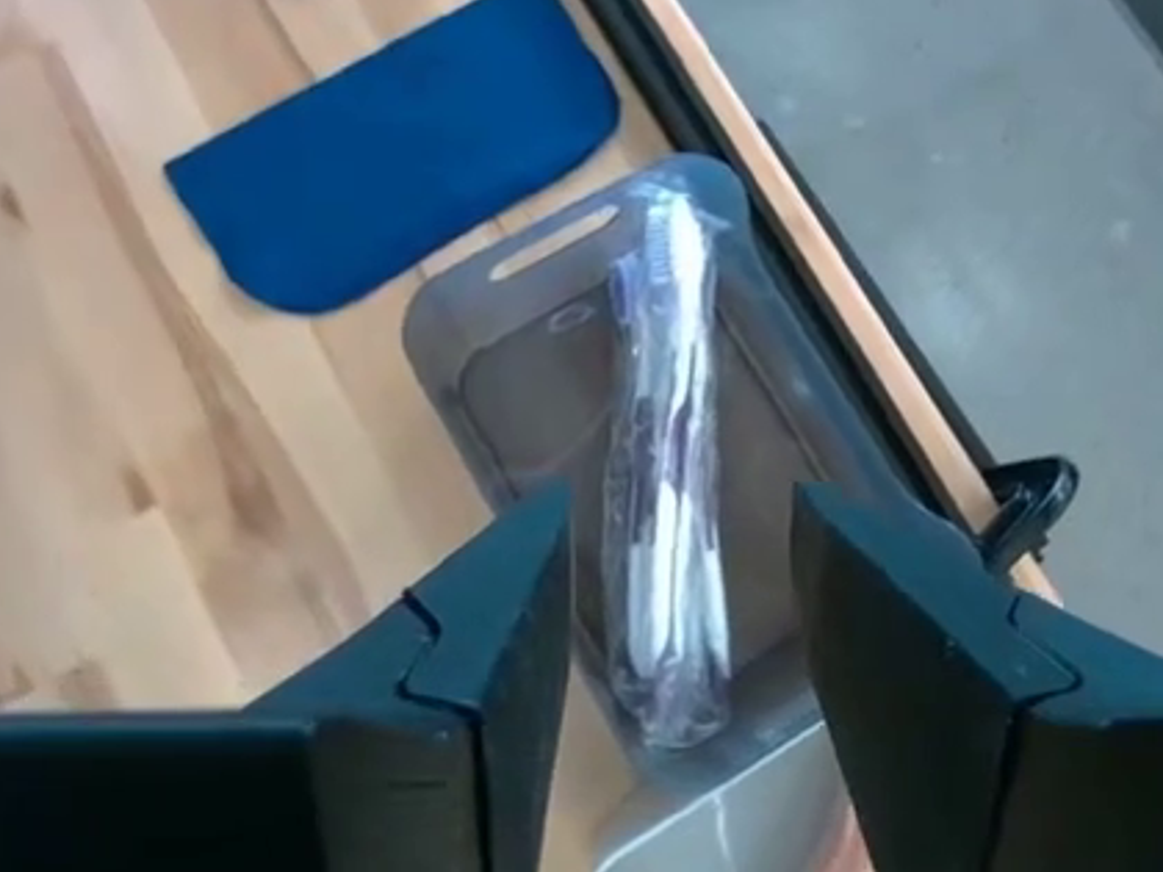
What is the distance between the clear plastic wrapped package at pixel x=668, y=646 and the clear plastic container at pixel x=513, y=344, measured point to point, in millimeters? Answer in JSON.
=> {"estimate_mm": 148}
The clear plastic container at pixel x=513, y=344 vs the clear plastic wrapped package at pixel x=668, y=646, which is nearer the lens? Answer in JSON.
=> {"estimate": "clear plastic wrapped package"}
